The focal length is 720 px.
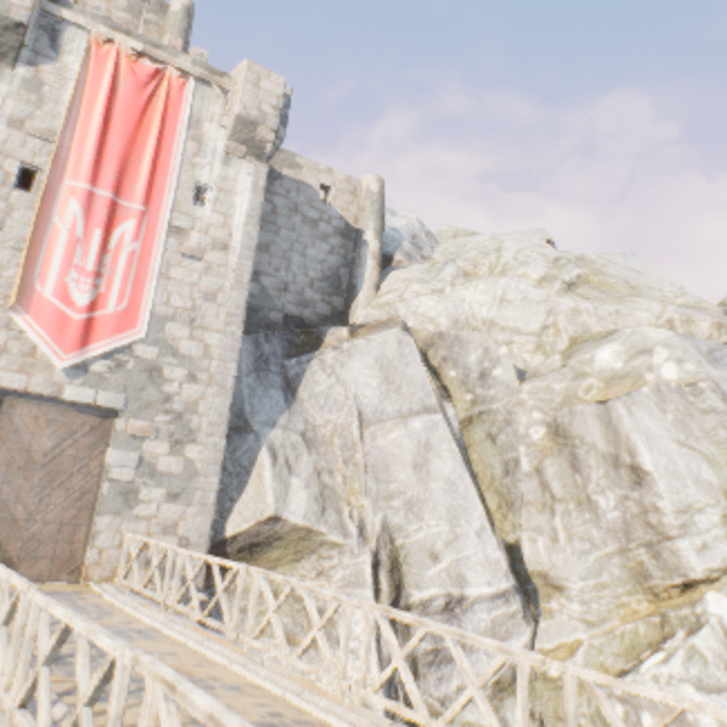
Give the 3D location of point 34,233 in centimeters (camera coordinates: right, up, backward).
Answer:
(-805, 318, -1673)

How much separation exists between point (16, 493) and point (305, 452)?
797 centimetres

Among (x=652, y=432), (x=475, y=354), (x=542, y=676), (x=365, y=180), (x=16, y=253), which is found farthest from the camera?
(x=365, y=180)

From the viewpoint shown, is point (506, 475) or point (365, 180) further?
point (365, 180)

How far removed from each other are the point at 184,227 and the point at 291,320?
6.59 m

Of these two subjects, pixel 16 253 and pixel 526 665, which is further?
pixel 16 253

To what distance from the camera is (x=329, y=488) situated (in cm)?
2129

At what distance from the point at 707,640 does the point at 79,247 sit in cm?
1748

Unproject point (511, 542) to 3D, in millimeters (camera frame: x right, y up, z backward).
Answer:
(4141, -4887, -22018)

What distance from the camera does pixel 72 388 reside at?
17156mm

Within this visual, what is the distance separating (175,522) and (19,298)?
22.2 ft

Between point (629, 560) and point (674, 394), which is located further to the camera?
point (674, 394)

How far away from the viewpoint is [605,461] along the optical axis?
21829 mm

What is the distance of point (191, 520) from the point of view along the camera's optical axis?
18.9 m

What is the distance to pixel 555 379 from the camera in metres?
24.5

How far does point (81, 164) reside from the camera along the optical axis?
56.9 ft

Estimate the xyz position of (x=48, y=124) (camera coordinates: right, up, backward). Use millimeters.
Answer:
(-8094, 6117, -17098)

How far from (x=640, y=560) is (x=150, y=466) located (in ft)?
42.1

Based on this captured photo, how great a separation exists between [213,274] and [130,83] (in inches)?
225

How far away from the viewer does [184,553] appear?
1459 cm

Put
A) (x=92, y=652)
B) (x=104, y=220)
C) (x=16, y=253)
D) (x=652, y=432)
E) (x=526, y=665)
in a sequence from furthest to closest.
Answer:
(x=652, y=432), (x=104, y=220), (x=16, y=253), (x=92, y=652), (x=526, y=665)

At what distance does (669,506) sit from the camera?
20220mm

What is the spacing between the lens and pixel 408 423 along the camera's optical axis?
22.7m
